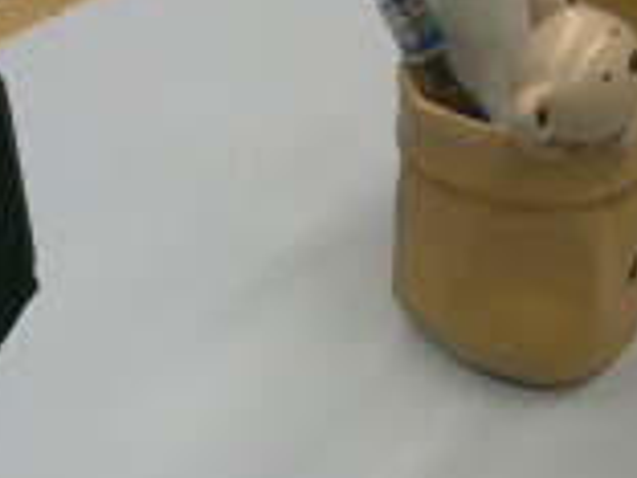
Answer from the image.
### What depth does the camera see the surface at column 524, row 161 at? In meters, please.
0.187 m

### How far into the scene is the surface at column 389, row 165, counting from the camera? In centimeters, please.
30.8 cm

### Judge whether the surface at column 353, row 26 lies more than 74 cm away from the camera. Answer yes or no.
no

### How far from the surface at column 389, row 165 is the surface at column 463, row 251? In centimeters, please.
10.1 cm

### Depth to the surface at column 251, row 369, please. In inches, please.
9.9 in

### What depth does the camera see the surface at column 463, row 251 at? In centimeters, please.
21.2 cm

